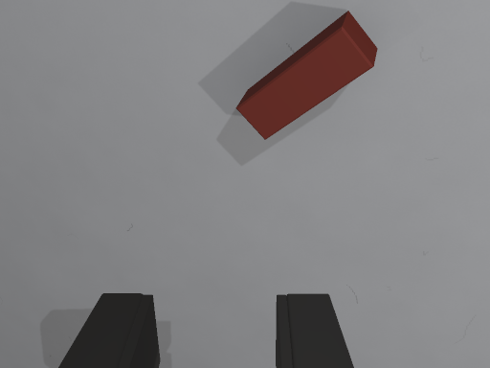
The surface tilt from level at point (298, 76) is 0°.
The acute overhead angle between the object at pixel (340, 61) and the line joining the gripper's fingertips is 43°.
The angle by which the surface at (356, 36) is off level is 89°.
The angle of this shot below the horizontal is 49°.
